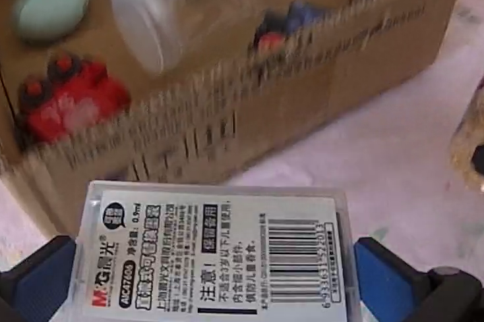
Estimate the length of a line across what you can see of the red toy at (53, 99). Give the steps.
True span ≈ 5.0 cm
Endpoints: (20, 114), (110, 75)
Span in pixels = √((110 − 20)² + (114 − 75)²) = 98 px
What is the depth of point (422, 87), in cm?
28.5
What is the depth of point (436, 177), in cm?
24.6
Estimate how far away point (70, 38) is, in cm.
30.0
